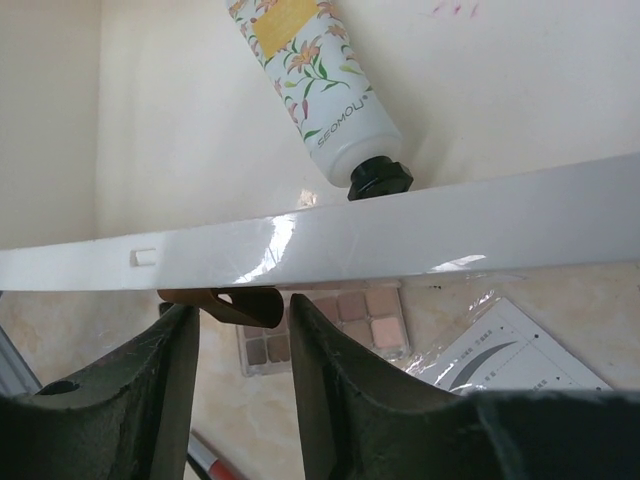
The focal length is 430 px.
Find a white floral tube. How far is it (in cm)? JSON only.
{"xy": [292, 29], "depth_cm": 14.3}
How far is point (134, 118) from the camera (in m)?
0.211
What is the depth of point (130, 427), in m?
0.060
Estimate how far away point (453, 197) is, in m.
0.069
